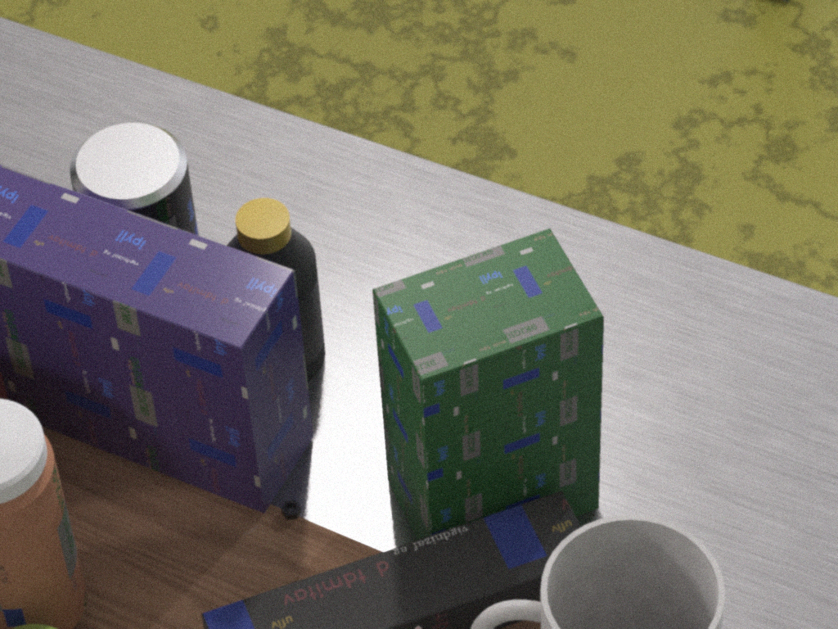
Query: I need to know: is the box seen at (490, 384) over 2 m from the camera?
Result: No.
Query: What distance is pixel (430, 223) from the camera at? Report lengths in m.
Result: 1.60
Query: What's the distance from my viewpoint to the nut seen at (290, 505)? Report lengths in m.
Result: 1.47
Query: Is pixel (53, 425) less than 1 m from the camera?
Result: No.
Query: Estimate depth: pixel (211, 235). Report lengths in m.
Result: 1.60
